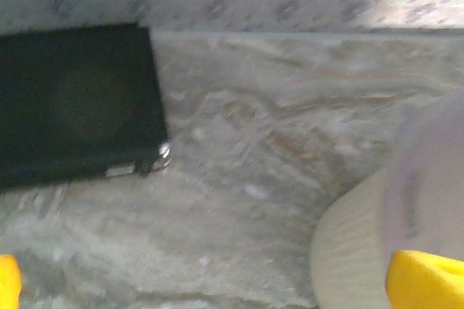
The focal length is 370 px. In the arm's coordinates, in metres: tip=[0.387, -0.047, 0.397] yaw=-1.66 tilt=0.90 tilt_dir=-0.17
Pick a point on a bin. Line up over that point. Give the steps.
Bin: pixel (379, 248)
Where the gripper would land: (169, 302)
Offset right in the image ~ 0.162 m
Offset up in the image ~ 0.037 m
Image right, in the arm's axes = (cos(yaw), sin(yaw)) = (cos(-1.66), sin(-1.66)) = (-0.089, -0.996)
Image up, in the arm's axes = (-sin(yaw), cos(yaw)) = (0.996, -0.089)
Move = offset right * image right + offset up * image up = 0.162 * (-0.089, -0.996) + 0.037 * (0.996, -0.089) = (0.022, -0.165) m
Goal = tip + move = (0.387, -0.047) + (0.022, -0.165) = (0.409, -0.212) m
Distance to move = sqrt(0.022**2 + (-0.165)**2) = 0.166 m
Lined up before the move (within 0.02 m)? 0.166 >= 0.02, so no
